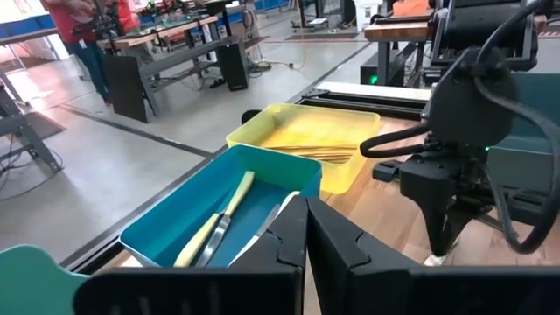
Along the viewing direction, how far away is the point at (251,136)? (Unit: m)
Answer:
0.63 meters, roughly.
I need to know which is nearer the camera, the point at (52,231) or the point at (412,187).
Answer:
The point at (412,187) is nearer.
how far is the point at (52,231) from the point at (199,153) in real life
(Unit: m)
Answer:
Estimated: 1.15 meters.
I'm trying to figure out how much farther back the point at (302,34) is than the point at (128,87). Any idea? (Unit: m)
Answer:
Roughly 2.34 meters.
